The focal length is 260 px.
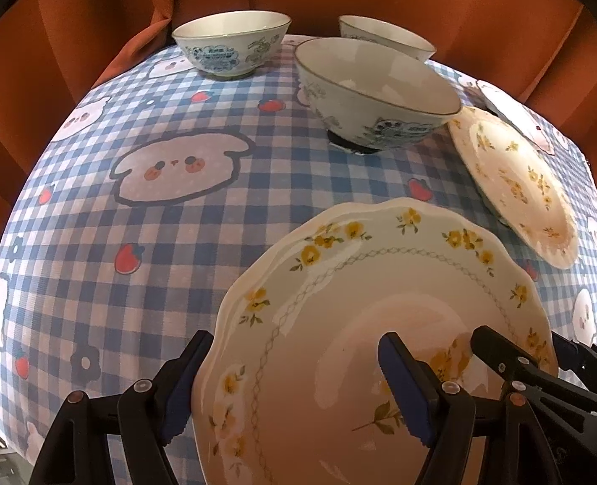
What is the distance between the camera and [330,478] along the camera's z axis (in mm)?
85

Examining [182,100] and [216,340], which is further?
[182,100]

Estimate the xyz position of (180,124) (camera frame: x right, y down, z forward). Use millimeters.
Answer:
(-108, -112, 204)

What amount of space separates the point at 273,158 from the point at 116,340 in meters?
0.168

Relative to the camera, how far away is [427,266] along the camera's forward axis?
0.139 metres

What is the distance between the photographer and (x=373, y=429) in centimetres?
10.0

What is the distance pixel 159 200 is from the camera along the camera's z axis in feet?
0.541

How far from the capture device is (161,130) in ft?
0.656

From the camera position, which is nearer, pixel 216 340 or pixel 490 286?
pixel 216 340

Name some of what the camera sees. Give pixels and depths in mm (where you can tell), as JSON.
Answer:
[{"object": "bowls", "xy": [374, 93]}, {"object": "scalloped plate", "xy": [336, 308], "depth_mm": 125}]

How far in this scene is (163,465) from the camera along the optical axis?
3.6 centimetres

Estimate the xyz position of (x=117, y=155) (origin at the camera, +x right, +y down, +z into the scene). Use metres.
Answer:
(-0.164, -0.083, 0.184)

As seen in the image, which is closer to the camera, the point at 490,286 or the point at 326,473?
the point at 326,473

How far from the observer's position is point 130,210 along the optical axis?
0.160 meters

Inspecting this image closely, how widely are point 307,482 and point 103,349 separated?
0.140 metres

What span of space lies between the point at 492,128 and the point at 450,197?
0.480 ft

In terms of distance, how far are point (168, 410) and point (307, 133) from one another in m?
0.211

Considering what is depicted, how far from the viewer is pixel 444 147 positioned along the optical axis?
22.4 centimetres
